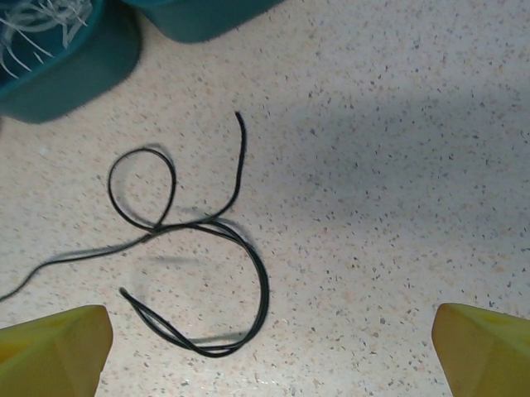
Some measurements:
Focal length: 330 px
gripper-frame offset to the teal bin located at <102, 54>?
A: right: 13.2 cm, up: 6.5 cm, forward: 21.1 cm B: right: 13.2 cm, down: 6.5 cm, forward: 21.1 cm C: left: 13.2 cm, down: 6.5 cm, forward: 21.1 cm D: left: 13.2 cm, up: 6.5 cm, forward: 21.1 cm
D: left: 13.2 cm, up: 6.5 cm, forward: 21.1 cm
